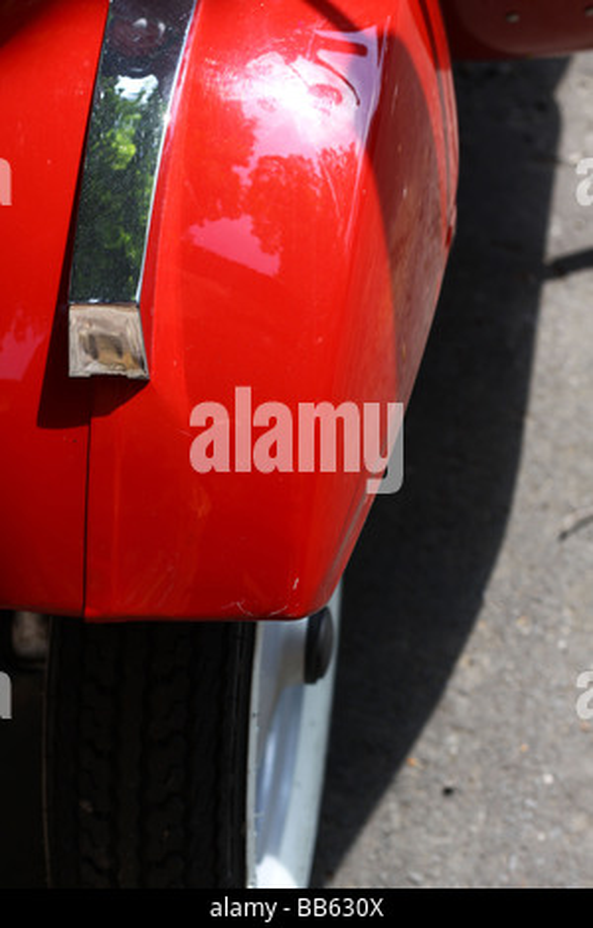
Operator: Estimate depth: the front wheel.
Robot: About 80 cm.
